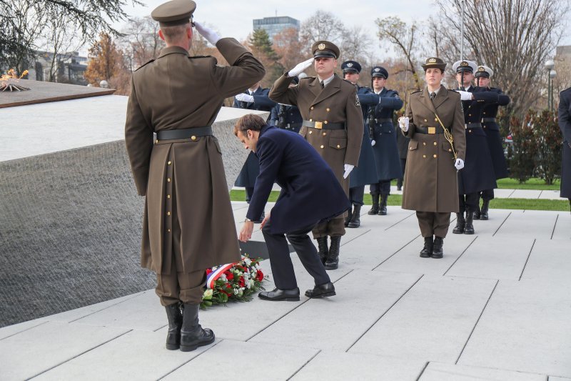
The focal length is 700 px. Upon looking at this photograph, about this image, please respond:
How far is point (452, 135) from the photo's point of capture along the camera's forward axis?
6.75 meters

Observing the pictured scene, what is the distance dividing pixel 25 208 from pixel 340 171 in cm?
287

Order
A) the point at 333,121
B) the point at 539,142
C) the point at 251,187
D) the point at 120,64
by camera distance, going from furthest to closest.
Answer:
the point at 120,64 → the point at 539,142 → the point at 251,187 → the point at 333,121

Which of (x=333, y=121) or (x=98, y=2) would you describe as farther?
(x=98, y=2)

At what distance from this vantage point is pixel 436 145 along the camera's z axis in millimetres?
6742

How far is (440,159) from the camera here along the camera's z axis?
22.1 ft

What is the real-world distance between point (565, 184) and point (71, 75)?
30.7 meters

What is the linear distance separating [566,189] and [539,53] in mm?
16451

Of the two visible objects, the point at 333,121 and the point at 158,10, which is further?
the point at 333,121

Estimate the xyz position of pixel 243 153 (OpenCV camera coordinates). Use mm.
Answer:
(-378, -331, 6234)

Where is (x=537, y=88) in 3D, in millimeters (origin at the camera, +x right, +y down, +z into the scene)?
(8755, -3542, 24281)

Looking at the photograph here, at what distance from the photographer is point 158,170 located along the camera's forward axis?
12.7 ft

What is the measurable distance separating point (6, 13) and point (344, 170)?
44.9 ft

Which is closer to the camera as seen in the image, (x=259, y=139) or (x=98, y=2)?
(x=259, y=139)

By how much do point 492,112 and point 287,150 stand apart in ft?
17.5

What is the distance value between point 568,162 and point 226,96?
5120 mm

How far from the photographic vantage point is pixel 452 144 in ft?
22.1

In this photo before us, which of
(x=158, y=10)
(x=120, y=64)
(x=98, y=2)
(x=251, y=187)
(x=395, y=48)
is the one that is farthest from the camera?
(x=120, y=64)

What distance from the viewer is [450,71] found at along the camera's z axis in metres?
28.8

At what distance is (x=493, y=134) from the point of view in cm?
934

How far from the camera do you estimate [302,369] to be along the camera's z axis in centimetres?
353

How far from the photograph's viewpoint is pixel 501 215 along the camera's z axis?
9508 millimetres

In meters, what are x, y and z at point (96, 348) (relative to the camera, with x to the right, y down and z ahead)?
(-1.06, 0.88, 3.92)
